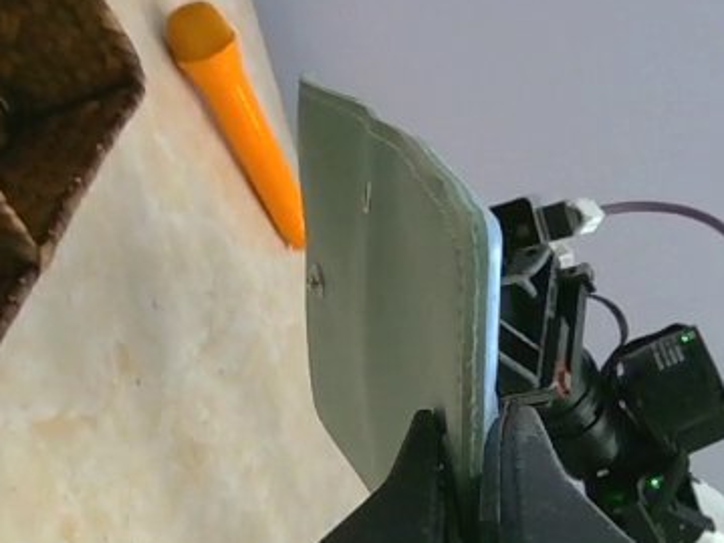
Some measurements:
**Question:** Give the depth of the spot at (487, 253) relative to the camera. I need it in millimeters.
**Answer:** 117 millimeters

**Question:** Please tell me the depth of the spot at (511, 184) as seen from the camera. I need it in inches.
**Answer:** 36.4 inches

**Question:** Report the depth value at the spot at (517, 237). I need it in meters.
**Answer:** 0.541 meters

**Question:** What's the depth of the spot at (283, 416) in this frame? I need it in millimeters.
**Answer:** 697 millimeters

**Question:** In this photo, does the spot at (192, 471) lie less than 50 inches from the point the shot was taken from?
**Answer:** yep

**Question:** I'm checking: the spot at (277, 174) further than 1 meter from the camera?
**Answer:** nope

